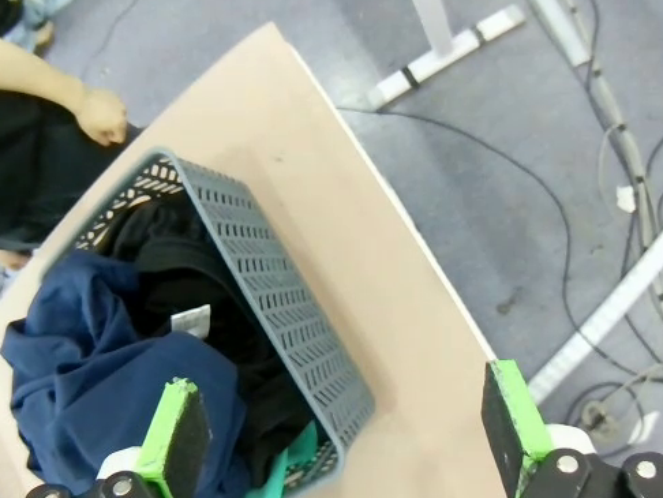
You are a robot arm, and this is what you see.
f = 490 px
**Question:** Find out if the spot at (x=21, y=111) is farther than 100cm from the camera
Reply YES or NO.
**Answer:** NO

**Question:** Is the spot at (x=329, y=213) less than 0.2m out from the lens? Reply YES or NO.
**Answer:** NO

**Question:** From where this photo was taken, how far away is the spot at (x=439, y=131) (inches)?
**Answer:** 51.3in

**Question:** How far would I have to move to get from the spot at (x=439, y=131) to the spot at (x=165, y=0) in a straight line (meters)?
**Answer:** 1.163m

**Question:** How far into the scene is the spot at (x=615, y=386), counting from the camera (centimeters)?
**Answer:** 112.5cm

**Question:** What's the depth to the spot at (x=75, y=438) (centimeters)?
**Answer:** 25.2cm

